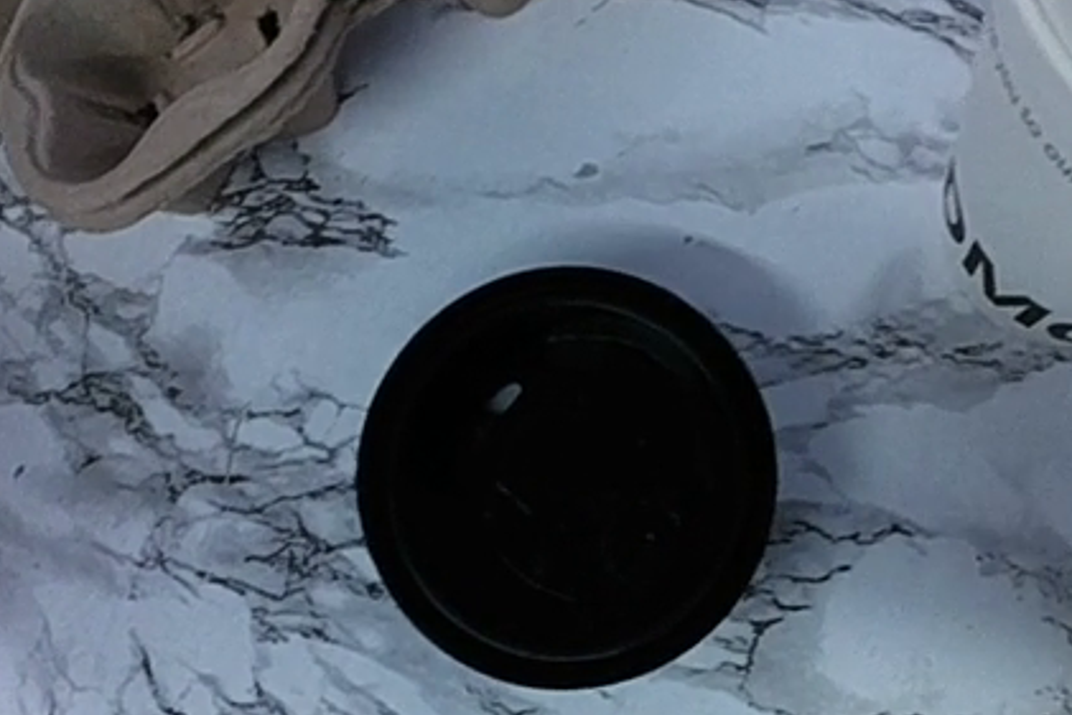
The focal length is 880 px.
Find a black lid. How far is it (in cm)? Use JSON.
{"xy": [571, 459], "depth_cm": 20.1}
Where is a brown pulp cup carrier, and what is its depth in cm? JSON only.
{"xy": [176, 41], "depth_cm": 23.5}
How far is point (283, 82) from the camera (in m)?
0.188
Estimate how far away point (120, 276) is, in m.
0.239
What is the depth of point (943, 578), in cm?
19.8
